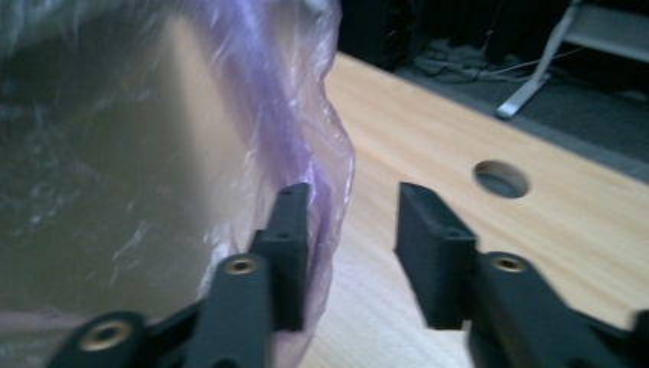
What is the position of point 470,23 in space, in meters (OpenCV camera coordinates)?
(0.820, -0.893, 1.846)

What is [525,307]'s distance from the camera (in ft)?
0.176

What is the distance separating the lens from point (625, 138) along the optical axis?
1365mm

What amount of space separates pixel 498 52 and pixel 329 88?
5.729 feet

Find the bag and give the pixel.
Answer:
(329, 131)

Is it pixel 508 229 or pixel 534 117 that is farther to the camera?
pixel 534 117

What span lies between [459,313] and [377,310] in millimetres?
151

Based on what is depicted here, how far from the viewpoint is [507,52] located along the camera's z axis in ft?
5.747

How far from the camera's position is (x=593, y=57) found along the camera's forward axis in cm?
158.8

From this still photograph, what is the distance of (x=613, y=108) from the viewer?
4.967 feet

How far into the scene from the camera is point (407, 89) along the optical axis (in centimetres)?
40.3

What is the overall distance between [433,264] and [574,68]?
2078 millimetres

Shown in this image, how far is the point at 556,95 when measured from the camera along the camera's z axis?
62.46 inches

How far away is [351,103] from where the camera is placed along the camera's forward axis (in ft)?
1.244

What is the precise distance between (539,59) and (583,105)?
0.327 metres

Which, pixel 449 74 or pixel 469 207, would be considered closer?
pixel 469 207

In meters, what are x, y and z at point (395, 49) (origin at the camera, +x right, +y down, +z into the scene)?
(0.354, -0.660, 1.635)

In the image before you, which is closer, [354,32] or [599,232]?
[599,232]
